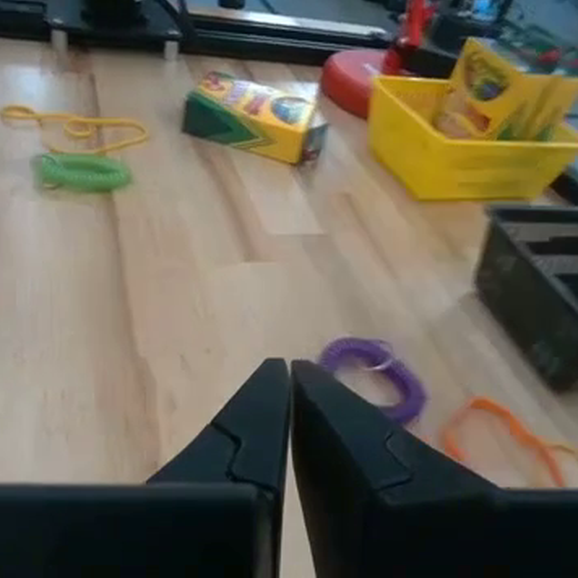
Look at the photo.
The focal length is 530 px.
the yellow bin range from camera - 0.386m
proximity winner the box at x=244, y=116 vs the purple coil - the purple coil
